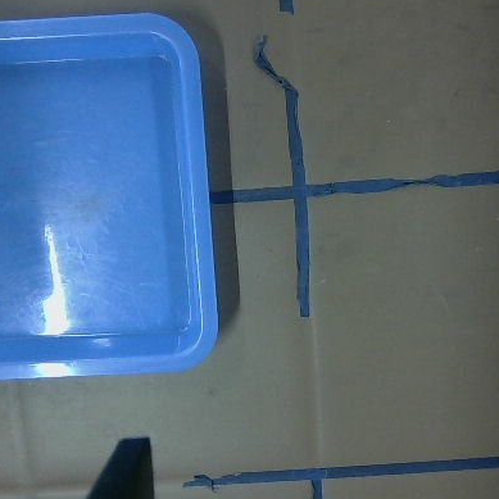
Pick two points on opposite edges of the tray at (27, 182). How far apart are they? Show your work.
Real size ≈ 26.5 cm
Edges: (29, 20), (47, 377)
Size in pixels = √((47 - 29)² + (377 - 20)²) = 357 px
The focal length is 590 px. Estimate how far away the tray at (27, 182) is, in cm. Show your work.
Depth = focal length × real size / size in pixels = 590 × 26.5 / 357 = 43.8 cm
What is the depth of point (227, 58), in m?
0.447
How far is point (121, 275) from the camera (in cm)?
47.4
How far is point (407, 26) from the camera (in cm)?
44.3
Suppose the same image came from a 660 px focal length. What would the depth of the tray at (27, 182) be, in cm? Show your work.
Depth = focal length × real size / size in pixels = 660 × 26.5 / 357 = 49.0 cm
